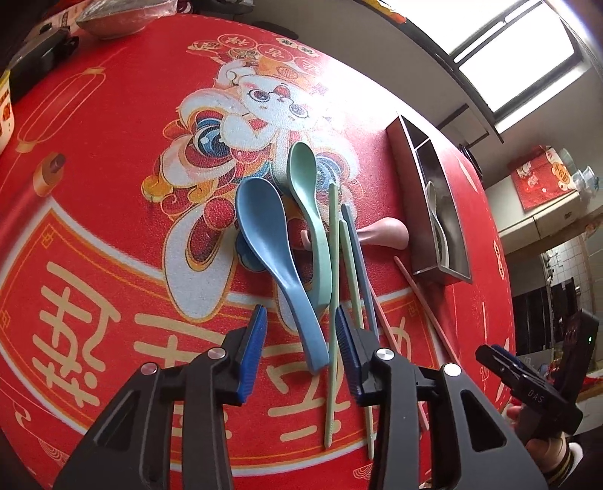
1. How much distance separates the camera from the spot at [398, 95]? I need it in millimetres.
1057 mm.
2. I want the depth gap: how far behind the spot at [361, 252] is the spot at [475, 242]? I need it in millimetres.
173 mm.
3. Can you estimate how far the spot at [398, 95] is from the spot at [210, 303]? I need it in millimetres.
1468 mm.
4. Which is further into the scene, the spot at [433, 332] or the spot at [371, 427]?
The spot at [433, 332].
